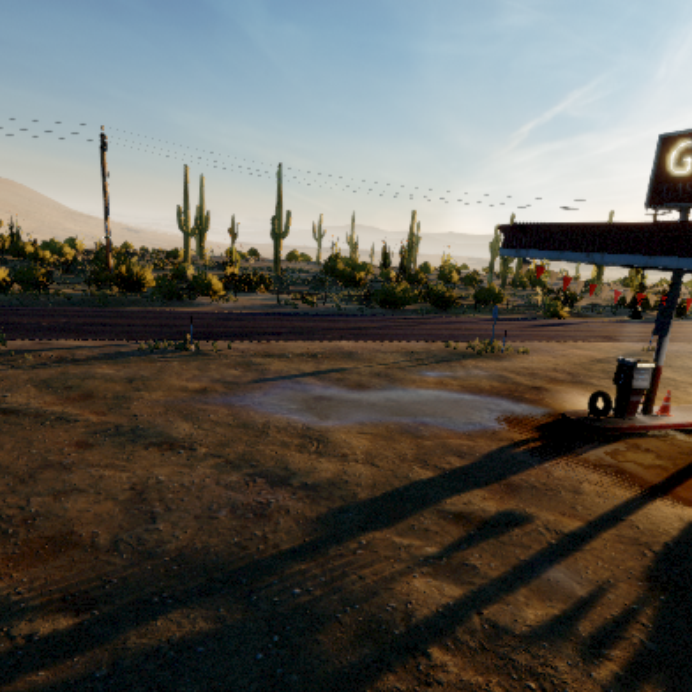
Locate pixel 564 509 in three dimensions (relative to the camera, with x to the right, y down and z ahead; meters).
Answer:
(3.66, 2.75, 8.97)

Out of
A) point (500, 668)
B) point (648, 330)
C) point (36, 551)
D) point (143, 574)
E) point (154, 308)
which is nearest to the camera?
point (500, 668)

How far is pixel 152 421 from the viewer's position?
1237 centimetres

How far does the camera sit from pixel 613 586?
22.2 ft

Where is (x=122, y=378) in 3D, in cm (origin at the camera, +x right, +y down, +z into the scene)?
(-595, 97, 1560)

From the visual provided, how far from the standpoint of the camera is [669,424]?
46.5 ft

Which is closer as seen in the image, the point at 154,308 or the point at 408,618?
the point at 408,618

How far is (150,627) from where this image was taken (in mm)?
5729

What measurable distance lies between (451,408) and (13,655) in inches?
445

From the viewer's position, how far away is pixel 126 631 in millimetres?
5684

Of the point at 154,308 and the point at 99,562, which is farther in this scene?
the point at 154,308

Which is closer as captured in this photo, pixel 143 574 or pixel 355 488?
pixel 143 574

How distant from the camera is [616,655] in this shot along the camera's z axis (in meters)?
5.49

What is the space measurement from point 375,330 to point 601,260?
1489 centimetres

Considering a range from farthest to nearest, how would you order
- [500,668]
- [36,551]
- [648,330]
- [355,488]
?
[648,330]
[355,488]
[36,551]
[500,668]

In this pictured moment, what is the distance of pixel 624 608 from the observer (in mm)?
6303

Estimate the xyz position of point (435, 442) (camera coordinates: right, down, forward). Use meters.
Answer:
(1.96, 2.13, 12.03)

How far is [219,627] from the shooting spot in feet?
18.7

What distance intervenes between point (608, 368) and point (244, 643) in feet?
64.7

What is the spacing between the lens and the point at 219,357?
18.7 meters

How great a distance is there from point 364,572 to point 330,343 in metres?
16.0

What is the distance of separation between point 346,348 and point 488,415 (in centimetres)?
824

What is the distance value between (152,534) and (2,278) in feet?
90.6
